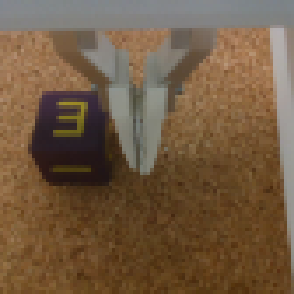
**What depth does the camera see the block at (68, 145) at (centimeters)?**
roughly 16.9 cm

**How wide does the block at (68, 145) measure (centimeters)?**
roughly 3.4 cm

